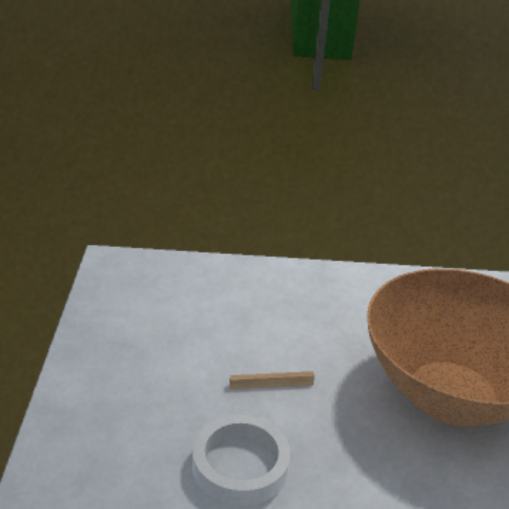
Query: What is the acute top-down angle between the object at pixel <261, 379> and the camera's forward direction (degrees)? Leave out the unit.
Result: 80
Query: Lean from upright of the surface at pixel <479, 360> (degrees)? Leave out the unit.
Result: 42
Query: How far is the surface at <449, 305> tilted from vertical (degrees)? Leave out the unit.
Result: 32
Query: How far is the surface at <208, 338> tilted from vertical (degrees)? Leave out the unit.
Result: 90
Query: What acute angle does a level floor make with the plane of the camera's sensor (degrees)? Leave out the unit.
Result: 56
